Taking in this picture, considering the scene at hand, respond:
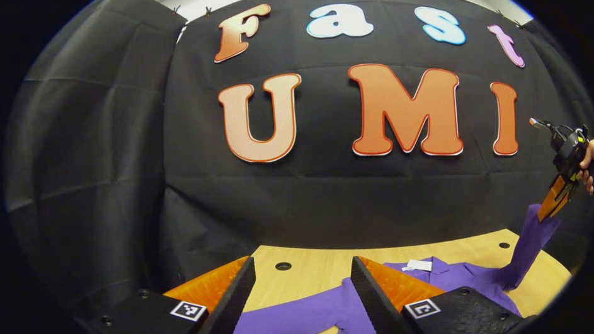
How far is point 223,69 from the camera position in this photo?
71.7cm

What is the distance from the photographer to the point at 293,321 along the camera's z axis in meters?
0.330

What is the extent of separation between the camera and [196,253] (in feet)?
2.593

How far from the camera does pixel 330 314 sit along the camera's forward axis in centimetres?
35.1

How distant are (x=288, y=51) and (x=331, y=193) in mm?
608

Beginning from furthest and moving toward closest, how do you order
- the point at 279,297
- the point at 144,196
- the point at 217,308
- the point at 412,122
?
1. the point at 144,196
2. the point at 412,122
3. the point at 279,297
4. the point at 217,308

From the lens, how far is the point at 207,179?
789mm

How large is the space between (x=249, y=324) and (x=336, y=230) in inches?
19.44

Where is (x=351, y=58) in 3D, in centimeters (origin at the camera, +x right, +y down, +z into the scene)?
(17.6, -41.2, 56.3)

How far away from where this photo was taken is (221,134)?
29.54 inches

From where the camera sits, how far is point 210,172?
0.782 meters

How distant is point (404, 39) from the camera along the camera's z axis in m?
0.496

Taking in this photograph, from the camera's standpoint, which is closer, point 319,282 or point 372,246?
point 319,282

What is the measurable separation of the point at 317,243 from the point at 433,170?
0.534 m

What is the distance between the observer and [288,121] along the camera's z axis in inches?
25.92

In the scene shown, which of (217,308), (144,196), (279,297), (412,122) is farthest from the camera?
(144,196)

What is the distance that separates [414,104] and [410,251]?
598 millimetres

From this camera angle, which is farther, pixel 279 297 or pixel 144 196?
pixel 144 196

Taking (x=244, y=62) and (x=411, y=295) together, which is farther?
(x=244, y=62)

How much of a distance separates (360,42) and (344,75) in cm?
17.0

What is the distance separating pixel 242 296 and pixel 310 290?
480 millimetres

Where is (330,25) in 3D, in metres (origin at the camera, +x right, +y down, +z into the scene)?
(0.118, -0.602, 0.569)

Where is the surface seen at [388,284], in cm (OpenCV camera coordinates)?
(5.6, 8.1, 9.4)
